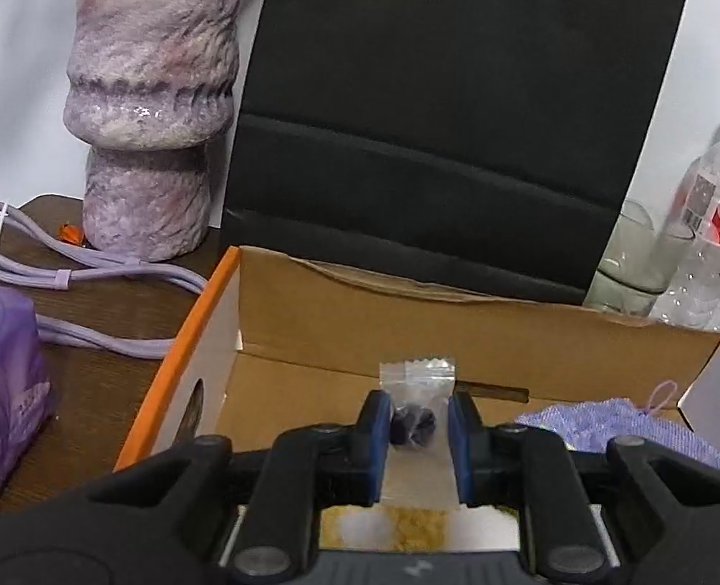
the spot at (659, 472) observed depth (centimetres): 8.1
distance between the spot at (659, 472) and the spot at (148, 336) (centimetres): 30.8
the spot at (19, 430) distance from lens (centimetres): 21.4
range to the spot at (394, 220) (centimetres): 35.2
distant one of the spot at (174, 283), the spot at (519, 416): spot at (174, 283)
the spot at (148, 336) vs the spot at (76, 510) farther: spot at (148, 336)
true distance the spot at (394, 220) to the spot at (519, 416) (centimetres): 15.0
